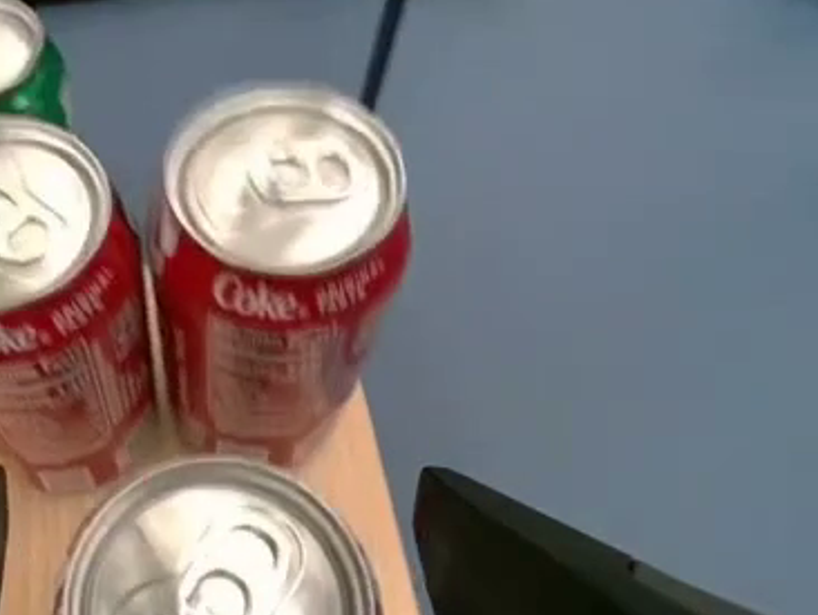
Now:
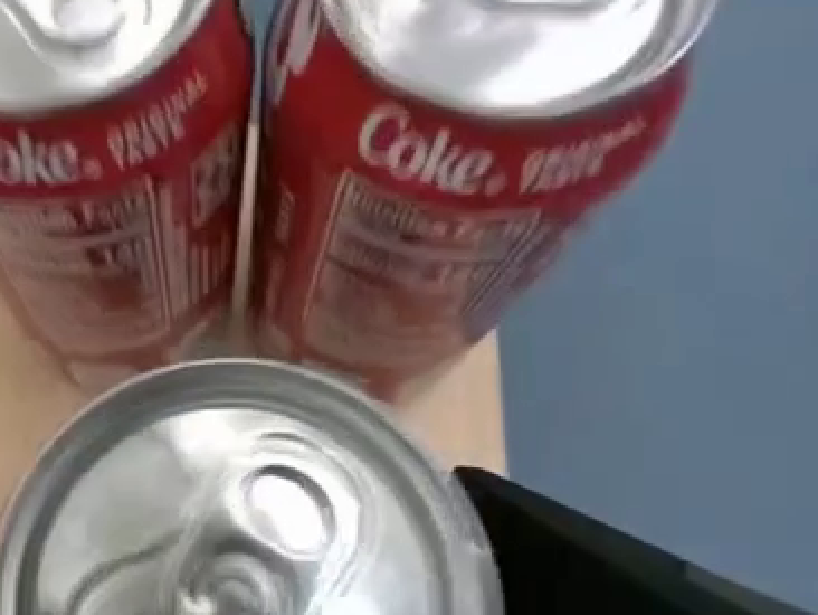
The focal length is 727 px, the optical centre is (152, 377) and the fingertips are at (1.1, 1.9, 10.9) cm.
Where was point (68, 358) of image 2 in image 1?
[37, 468]
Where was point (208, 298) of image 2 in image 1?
[137, 407]
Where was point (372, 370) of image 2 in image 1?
[270, 440]
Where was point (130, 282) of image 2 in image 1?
[80, 406]
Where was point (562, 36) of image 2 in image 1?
[325, 218]
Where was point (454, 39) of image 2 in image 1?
[263, 227]
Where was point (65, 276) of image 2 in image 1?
[33, 409]
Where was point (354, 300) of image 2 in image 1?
[240, 394]
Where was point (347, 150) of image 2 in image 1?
[210, 302]
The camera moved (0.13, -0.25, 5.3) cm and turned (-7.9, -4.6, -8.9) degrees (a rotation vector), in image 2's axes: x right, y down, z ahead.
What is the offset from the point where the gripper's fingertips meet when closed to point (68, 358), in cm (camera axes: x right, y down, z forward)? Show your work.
Match in image 1: (37, 468)
Lens distortion: small
Corrected for the turn = (37, 468) rotated by (7.9, 4.6, 8.9) degrees = (92, 353)
Parallax in x = 92 - 68 = 24 px
Pixels from centre = 92 - 152 = -60 px
Depth = (focal length * move right - pixels from centre * move ahead) / parallax = (727 * 0.13 - (-60) * 5.3) / 24 = (94.51 - (-318)) / 24 = 412.51 / 24 = 17.2 cm
Right of the camera = (x - centre x) * depth / focal length = (68 - 152) * 17.2 / 727 = -2.0 cm
Down from the camera = (y - centre y) * depth / focal length = (358 - 377) * 17.2 / 727 = -0.4 cm
From the fingertips = (right, down, depth) - fingertips = (-2.0, -0.4, 17.2) - (1.1, 1.9, 10.9) = (-3.1, -2.3, 6.3) cm
Between the fingers? no
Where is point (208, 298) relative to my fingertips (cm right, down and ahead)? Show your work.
Match in image 1: (137, 407)
Lens distortion: small
Corrected for the turn = (137, 407) rotated by (7.9, 4.6, 8.9) degrees = (199, 309)
Parallax in y = 309 - 298 = 11 px
Pixels from centre = 309 - 377 = -68 px
Depth = (focal length * move down - pixels from centre * move ahead) / parallax = (727 * (-0.25) - (-68) * 5.3) / 11 = (-181.75 - (-360.4)) / 11 = 178.65 / 11 = 16.2 cm
Right of the camera = (x - centre x) * depth / focal length = (208 - 152) * 16.2 / 727 = 1.2 cm
Down from the camera = (y - centre y) * depth / focal length = (298 - 377) * 16.2 / 727 = -1.8 cm
From the fingertips = (right, down, depth) - fingertips = (1.2, -1.8, 16.2) - (1.1, 1.9, 10.9) = (0.1, -3.7, 5.3) cm
Between the fingers? no
